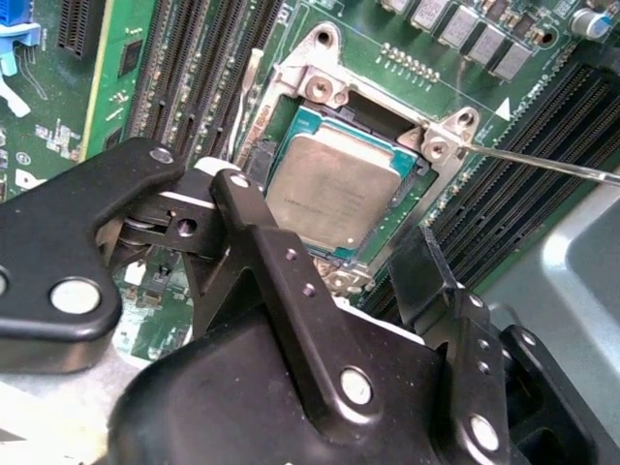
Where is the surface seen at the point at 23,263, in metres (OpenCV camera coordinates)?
(-0.041, 0.005, 0.054)

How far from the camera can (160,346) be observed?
0.680ft

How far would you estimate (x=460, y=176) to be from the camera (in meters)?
0.15

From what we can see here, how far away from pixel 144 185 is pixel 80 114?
7.3 cm

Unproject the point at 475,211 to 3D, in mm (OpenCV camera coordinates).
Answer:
(66, -8, 153)

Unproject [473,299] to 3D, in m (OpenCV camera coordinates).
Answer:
(0.047, 0.020, 0.110)

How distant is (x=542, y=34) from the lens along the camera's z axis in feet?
0.38

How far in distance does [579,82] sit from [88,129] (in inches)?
5.90

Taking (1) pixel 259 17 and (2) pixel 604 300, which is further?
(2) pixel 604 300

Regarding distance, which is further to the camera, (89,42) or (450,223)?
(450,223)

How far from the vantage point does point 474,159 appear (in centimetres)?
14.1

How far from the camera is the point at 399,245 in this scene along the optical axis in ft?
0.53

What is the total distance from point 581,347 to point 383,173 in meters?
0.09

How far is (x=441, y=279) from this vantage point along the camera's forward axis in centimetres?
11.7

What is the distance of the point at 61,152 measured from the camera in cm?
14.2

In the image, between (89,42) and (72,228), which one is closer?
(72,228)

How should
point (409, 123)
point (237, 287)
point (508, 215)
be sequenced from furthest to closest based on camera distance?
1. point (508, 215)
2. point (409, 123)
3. point (237, 287)

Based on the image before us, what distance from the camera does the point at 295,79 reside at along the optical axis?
0.407ft

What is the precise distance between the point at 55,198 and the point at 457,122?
0.396 feet

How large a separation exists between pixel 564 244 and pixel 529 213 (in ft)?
0.07

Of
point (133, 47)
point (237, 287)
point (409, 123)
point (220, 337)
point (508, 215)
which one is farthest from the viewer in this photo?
point (508, 215)

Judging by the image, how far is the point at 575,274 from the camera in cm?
14.9

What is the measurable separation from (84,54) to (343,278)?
0.404 feet
